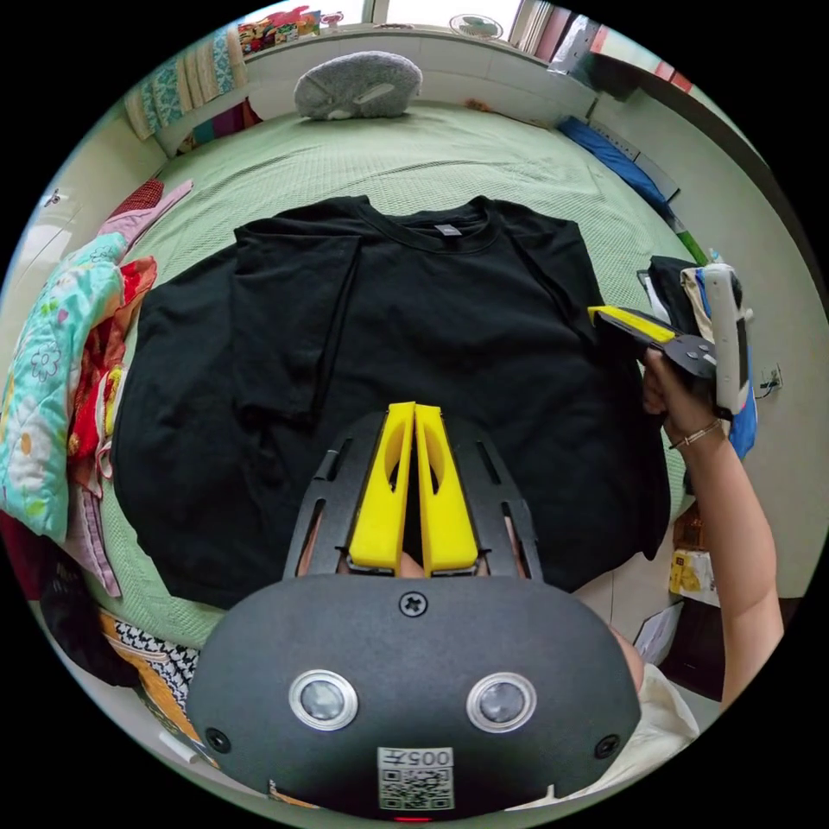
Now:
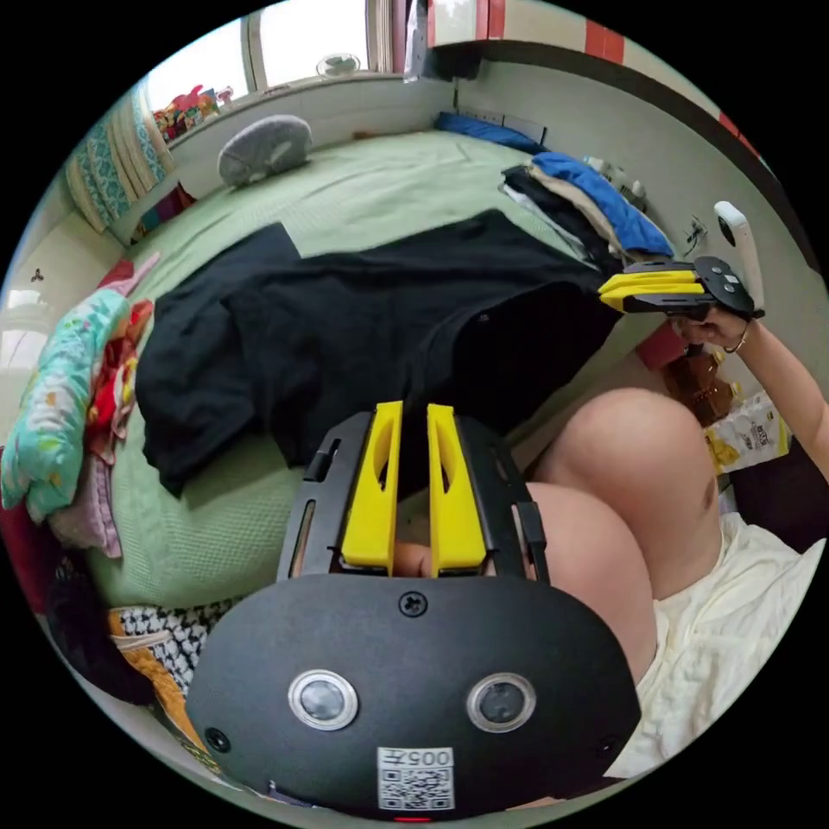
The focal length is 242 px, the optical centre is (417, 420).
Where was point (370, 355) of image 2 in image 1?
hidden
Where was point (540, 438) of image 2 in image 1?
hidden
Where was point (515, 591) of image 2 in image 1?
on the gripper
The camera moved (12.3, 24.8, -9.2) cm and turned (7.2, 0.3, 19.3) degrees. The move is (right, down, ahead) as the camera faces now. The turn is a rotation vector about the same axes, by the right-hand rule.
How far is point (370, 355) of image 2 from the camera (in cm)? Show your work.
Same point in image 1: hidden, so can't triangulate
Estimated depth ≈ 27.0 cm
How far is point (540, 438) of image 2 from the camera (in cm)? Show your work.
Same point in image 1: hidden, so can't triangulate
Estimated depth ≈ 42.2 cm
